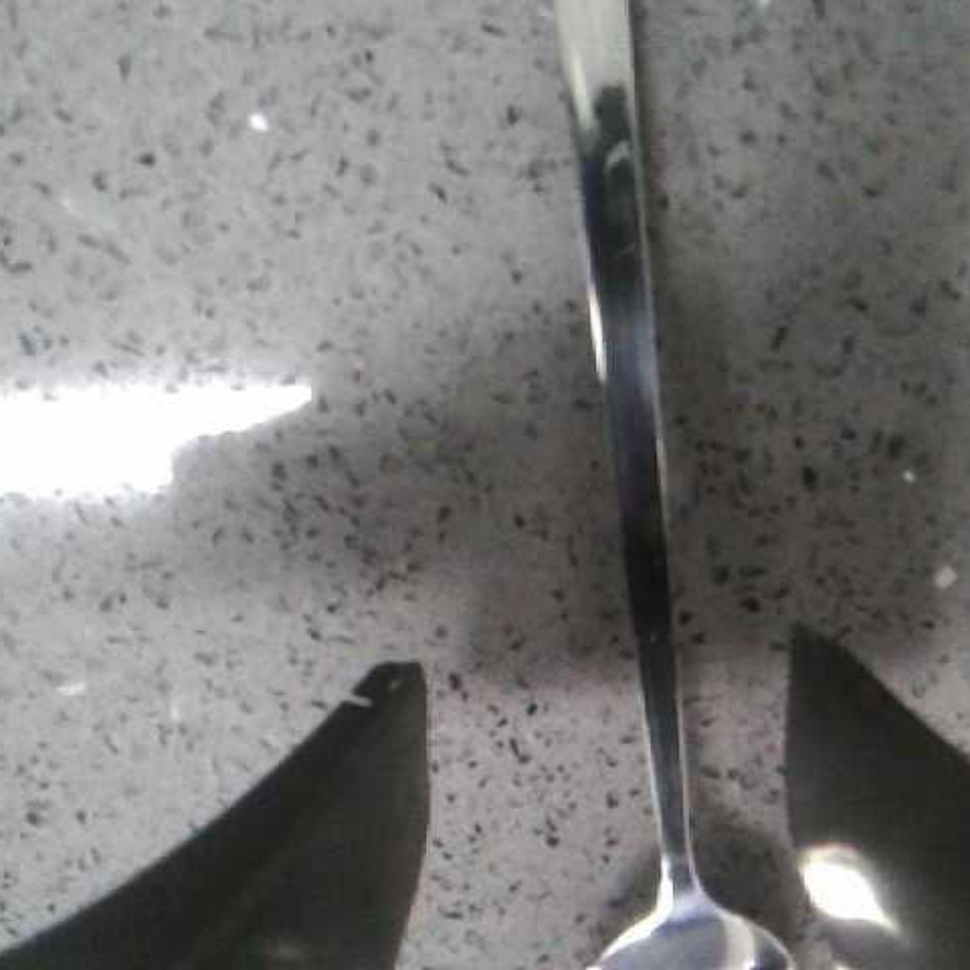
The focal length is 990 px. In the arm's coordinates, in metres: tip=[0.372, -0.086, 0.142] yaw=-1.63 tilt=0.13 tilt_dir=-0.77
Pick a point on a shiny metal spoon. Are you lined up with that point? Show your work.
Shiny metal spoon: pixel (690, 934)
Where the gripper would land: (601, 627)
Error right in the image: about 0.013 m
Error up in the image: about -0.052 m
Image right, in the arm's axes = (cos(yaw), sin(yaw)) = (cos(-1.63), sin(-1.63)) = (-0.059, -0.998)
Image up, in the arm's axes = (-sin(yaw), cos(yaw)) = (0.998, -0.059)
Move = error right * image right + error up * image up = 0.013 * (-0.059, -0.998) + (-0.052) * (0.998, -0.059) = (-0.053, -0.010) m
Target = tip + move = (0.372, -0.086) + (-0.053, -0.010) = (0.319, -0.096) m
Distance to move = sqrt((-0.053)^2 + (-0.010)^2) = 0.054 m
Lined up (within 0.02 m)? 0.054 >= 0.02, so no
